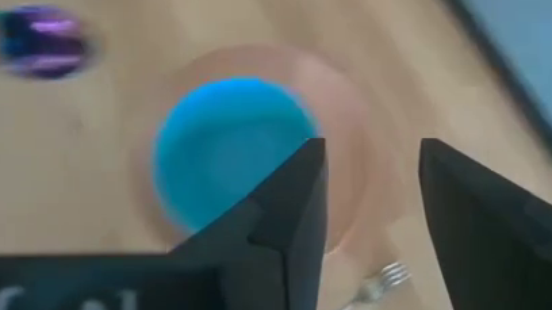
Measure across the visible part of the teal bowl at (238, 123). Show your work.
Physical size ≈ 14.6 cm
Opposite edges: (158, 195), (282, 88)
Size in pixels = sqrt((282 - 158)^2 + (195 - 88)^2) = 164 px
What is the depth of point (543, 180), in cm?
54.9
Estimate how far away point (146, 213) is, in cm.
42.6
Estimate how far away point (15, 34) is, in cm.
24.9
